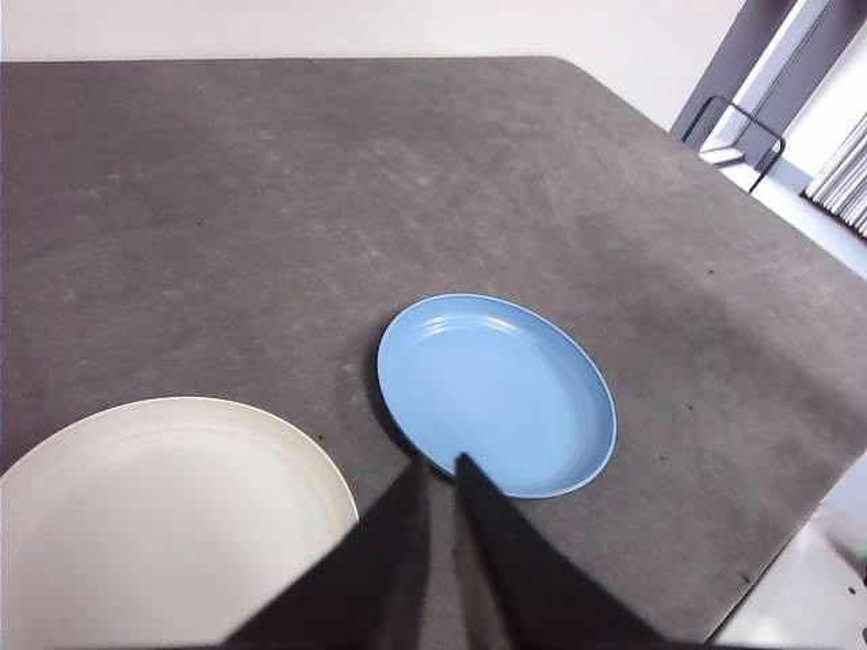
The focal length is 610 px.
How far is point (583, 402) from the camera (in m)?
0.52
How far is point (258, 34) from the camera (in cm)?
76.6
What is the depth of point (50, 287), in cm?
45.0
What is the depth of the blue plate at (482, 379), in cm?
47.9
